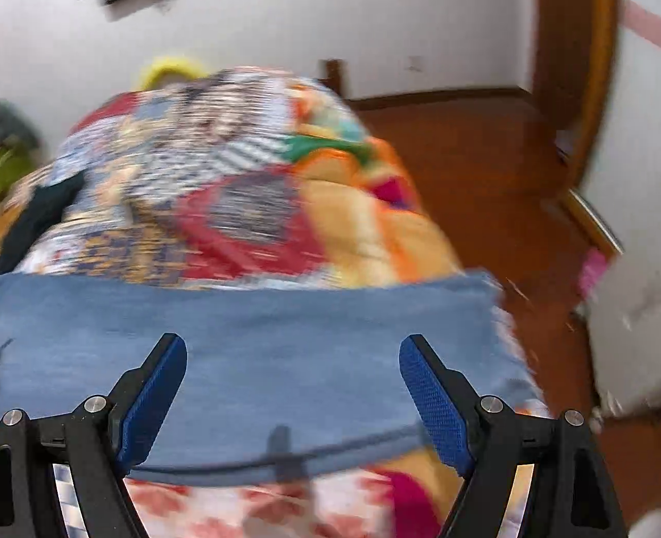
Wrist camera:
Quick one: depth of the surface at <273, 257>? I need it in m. 0.323 m
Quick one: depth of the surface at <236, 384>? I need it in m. 0.207 m
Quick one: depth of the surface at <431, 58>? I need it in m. 1.416 m
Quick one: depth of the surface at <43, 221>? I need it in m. 0.341 m
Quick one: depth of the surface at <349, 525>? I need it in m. 0.154 m
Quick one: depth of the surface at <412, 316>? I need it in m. 0.251 m
